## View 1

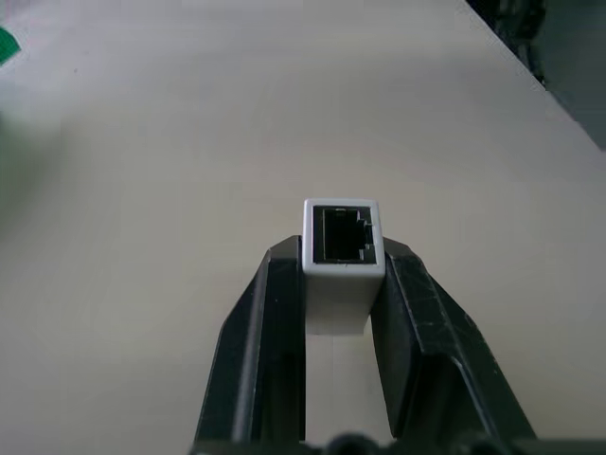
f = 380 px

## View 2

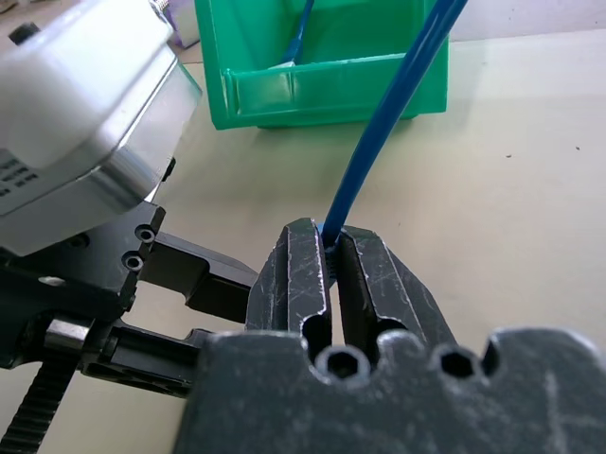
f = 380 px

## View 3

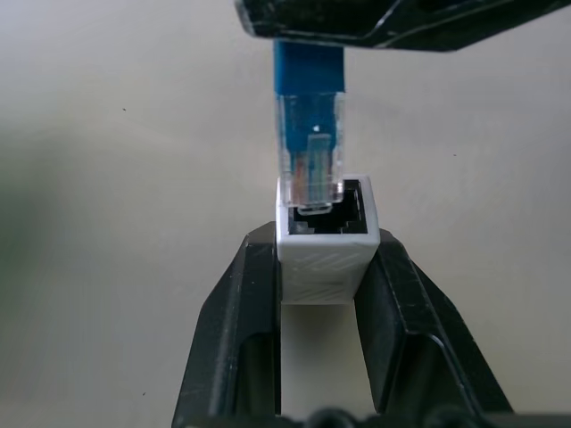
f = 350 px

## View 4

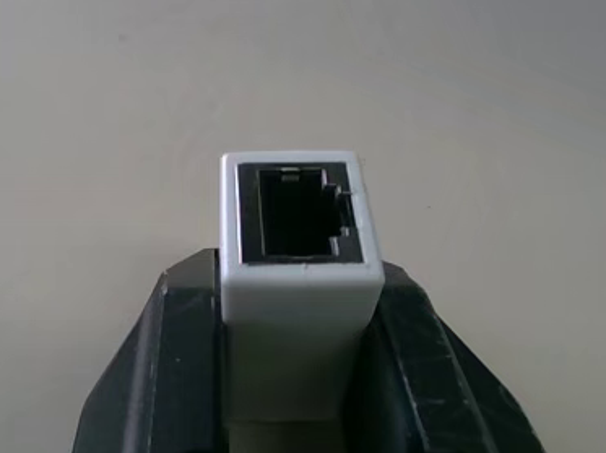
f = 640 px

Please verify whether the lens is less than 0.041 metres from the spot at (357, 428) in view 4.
No
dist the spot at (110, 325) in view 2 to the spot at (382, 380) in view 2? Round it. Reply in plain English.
Approximately 0.08 metres.
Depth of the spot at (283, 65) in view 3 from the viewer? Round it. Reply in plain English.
The spot at (283, 65) in view 3 sits about 0.06 metres away.
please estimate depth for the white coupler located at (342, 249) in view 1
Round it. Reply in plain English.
0.08 metres from the camera.
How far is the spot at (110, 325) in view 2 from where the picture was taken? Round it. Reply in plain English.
Somewhere near 0.10 metres.
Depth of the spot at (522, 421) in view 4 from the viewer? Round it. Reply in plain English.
Approximately 0.07 metres.
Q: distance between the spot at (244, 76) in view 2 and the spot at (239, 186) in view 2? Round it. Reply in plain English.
They're about 0.06 metres apart.
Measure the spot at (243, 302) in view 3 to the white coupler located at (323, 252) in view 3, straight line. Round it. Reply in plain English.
They're about 0.02 metres apart.
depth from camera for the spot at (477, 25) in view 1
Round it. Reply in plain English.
0.28 metres from the camera.
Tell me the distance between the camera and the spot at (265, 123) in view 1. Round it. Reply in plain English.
Maybe 0.19 metres.
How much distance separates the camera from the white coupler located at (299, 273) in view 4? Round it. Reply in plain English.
Approximately 0.07 metres.
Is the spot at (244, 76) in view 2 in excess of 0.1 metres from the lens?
Yes
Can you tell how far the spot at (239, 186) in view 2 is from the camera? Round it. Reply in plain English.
It's 0.21 metres away.
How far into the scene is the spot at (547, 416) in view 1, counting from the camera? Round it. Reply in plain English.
The depth is 0.09 metres.
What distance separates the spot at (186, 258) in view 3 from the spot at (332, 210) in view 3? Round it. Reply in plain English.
I get 0.05 metres.
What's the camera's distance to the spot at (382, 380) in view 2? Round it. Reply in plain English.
Roughly 0.04 metres.
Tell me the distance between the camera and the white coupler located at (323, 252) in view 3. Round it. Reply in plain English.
Roughly 0.07 metres from the viewpoint.
